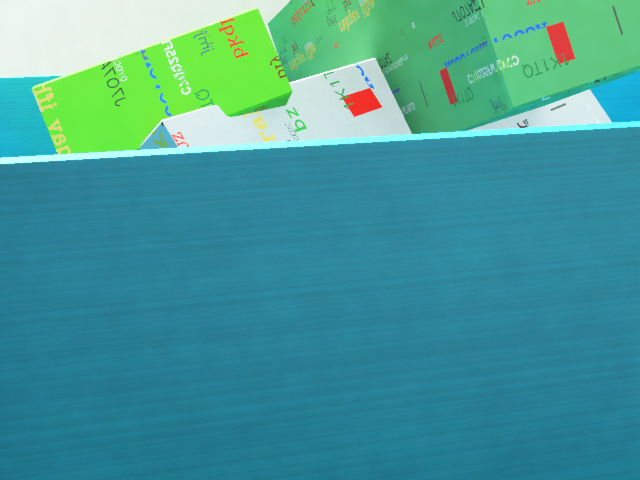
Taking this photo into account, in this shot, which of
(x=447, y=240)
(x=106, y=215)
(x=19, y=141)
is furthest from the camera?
(x=19, y=141)

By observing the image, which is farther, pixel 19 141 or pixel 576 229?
pixel 19 141

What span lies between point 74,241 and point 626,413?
0.144 m

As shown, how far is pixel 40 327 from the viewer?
242 mm

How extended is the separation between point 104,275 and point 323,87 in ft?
0.484

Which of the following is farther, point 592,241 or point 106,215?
point 592,241

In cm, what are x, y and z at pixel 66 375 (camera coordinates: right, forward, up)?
(-5.4, 24.5, -2.9)

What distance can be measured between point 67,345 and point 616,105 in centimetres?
37.9

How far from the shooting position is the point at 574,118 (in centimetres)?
44.7

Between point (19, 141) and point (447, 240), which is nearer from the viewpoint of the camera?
point (447, 240)

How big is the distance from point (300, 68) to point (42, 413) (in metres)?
0.255

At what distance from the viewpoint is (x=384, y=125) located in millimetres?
380

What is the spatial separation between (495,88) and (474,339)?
0.270 feet

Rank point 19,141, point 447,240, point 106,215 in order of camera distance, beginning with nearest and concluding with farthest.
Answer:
point 106,215
point 447,240
point 19,141

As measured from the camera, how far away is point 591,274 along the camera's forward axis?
0.915ft

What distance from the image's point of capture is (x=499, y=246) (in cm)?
27.0

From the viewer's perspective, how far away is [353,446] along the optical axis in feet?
0.882

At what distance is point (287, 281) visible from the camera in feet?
0.840

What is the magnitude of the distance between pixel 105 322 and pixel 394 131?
162mm

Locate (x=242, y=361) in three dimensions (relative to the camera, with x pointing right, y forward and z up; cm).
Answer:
(-1.7, 25.7, -2.7)

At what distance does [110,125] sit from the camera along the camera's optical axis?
1.100 feet

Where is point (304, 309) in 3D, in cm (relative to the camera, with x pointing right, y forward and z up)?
(-0.3, 25.8, -1.6)

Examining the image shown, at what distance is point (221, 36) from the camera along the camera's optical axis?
0.344 metres
